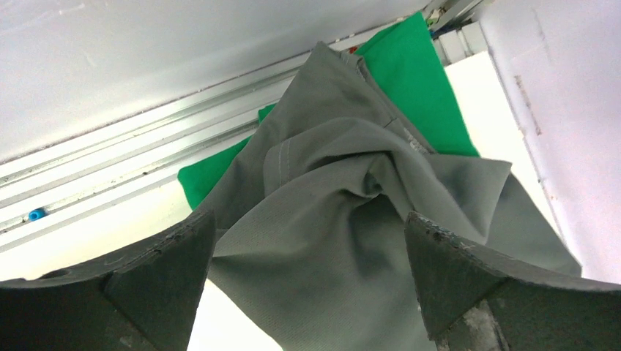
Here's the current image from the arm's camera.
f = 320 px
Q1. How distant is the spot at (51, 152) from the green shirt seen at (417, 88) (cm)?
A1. The distance is about 28.5 cm.

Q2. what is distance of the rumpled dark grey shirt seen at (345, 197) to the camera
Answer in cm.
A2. 19.2 cm from the camera.

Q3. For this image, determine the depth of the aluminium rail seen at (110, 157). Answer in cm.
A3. Depth: 24.9 cm.

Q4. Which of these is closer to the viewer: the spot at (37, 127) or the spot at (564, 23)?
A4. The spot at (37, 127).

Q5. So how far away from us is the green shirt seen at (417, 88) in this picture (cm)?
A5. That's 23.2 cm.

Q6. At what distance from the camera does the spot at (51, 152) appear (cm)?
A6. Roughly 24.2 cm.

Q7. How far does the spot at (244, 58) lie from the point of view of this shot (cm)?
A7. The camera is 24.8 cm from the spot at (244, 58).

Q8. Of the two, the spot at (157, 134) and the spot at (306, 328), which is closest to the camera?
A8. The spot at (306, 328) is in front.

